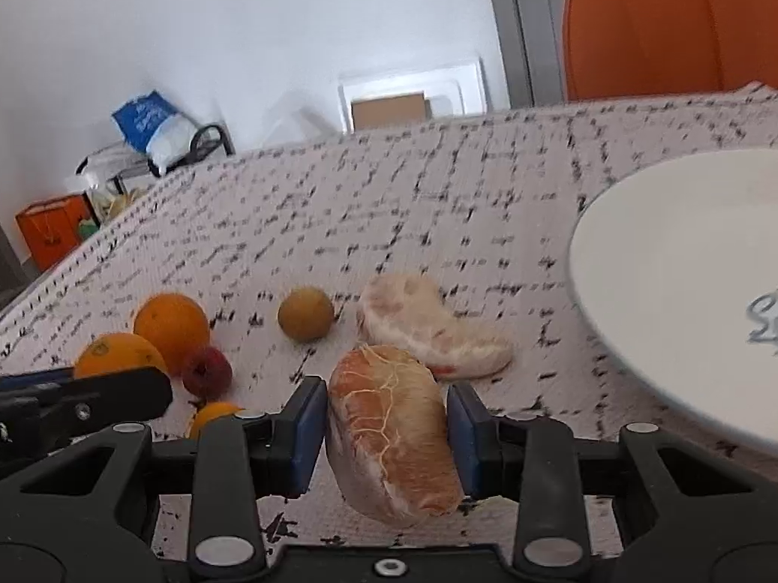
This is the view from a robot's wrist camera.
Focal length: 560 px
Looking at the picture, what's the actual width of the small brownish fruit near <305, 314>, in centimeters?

I'd estimate 2.8 centimeters.

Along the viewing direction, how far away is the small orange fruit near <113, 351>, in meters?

0.185 meters.

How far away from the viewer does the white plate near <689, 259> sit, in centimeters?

Looks like 23.5 centimeters.

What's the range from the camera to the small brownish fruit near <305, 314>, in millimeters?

Maybe 265 millimeters.

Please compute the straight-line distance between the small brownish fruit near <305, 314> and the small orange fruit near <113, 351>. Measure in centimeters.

10.0 centimeters

